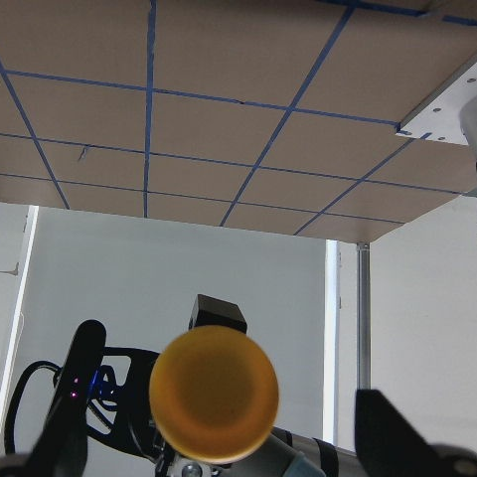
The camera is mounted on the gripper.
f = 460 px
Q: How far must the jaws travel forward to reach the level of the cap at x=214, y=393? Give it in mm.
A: 6 mm
